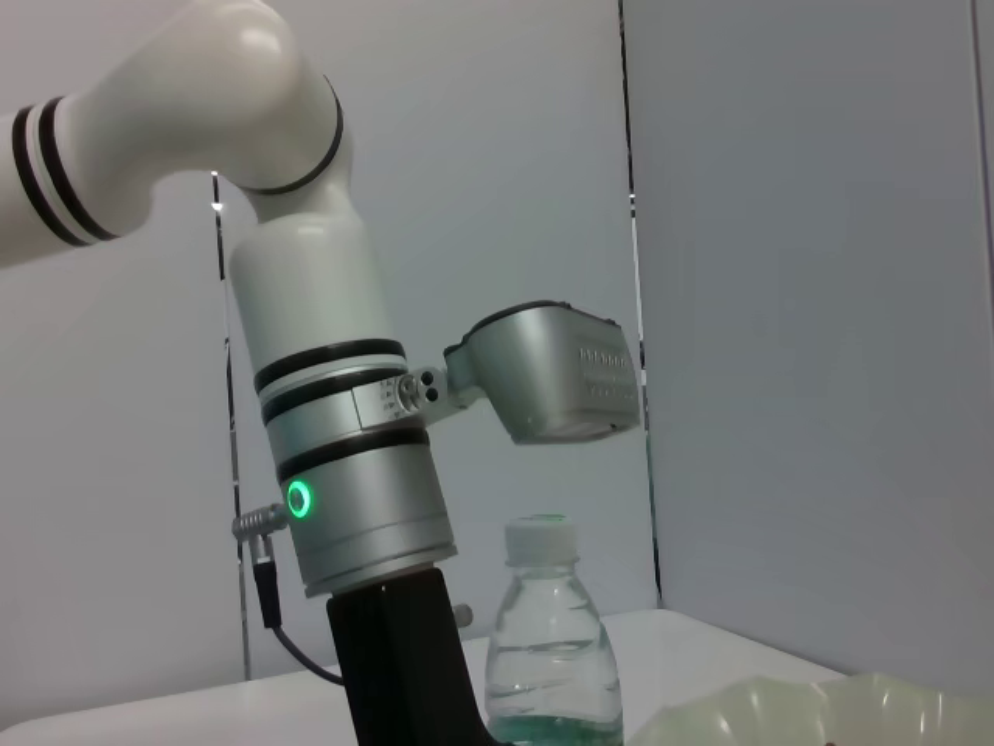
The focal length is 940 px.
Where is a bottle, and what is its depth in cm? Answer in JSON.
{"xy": [553, 653], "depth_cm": 40.4}
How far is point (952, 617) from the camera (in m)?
0.640
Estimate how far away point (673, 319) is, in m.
0.921
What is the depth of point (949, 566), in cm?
64.1
